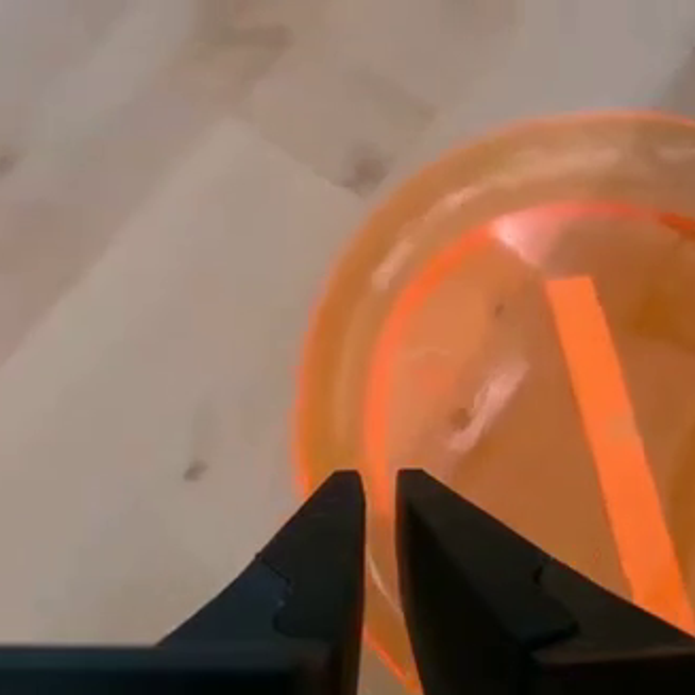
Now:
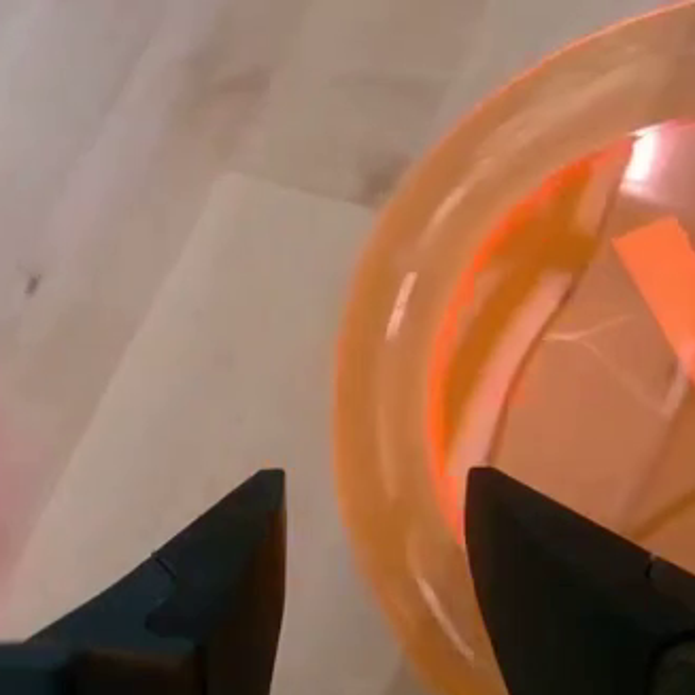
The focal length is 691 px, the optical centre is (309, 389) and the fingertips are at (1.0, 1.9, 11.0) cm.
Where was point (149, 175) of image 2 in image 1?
[152, 95]
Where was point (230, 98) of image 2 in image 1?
[249, 49]
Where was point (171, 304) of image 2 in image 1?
[149, 227]
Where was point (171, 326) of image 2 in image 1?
[146, 247]
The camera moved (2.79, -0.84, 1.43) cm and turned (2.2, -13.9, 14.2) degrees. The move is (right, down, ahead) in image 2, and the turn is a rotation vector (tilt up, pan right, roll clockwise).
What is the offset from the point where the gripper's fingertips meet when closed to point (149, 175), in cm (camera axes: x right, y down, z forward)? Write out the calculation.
Match in image 1: (152, 95)
Lens distortion: small
Corrected for the turn = (152, 95) rotated by (-2.2, 13.9, -14.2) degrees = (261, 160)
Shift in x = 261 − 149 = 112 px
Pixels from centre = 261 − 309 = -48 px
Depth = (focal length × move right − pixels from centre × move ahead) ÷ shift = (691 × 2.79 − (-48) × 1.43) ÷ 112 = (1927.89 − (-68.64)) ÷ 112 = 1996.53 ÷ 112 = 17.8 cm
Right of the camera = (x − centre x) × depth ÷ focal length = (149 − 309) × 17.8 ÷ 691 = -4.1 cm
Down from the camera = (y − centre y) × depth ÷ focal length = (175 − 389) × 17.8 ÷ 691 = -5.5 cm
Offset = (right, down, depth) − fingertips = (-4.1, -5.5, 17.8) − (1.0, 1.9, 11.0) = (-5.1, -7.4, 6.8) cm
Between the fingers? no
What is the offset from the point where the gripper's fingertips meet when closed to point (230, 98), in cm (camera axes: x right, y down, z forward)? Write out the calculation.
Match in image 1: (249, 49)
Lens distortion: small
Corrected for the turn = (249, 49) rotated by (-2.2, 13.9, -14.2) degrees = (338, 87)
Shift in x = 338 − 230 = 108 px
Pixels from centre = 338 − 309 = 29 px
Depth = (focal length × move right − pixels from centre × move ahead) ÷ shift = (691 × 2.79 − 29 × 1.43) ÷ 108 = (1927.89 − 41.47) ÷ 108 = 1886.42 ÷ 108 = 17.5 cm
Right of the camera = (x − centre x) × depth ÷ focal length = (230 − 309) × 17.5 ÷ 691 = -2.0 cm
Down from the camera = (y − centre y) × depth ÷ focal length = (98 − 389) × 17.5 ÷ 691 = -7.4 cm
Offset = (right, down, depth) − fingertips = (-2.0, -7.4, 17.5) − (1.0, 1.9, 11.0) = (-3.0, -9.3, 6.5) cm
Between the fingers? no
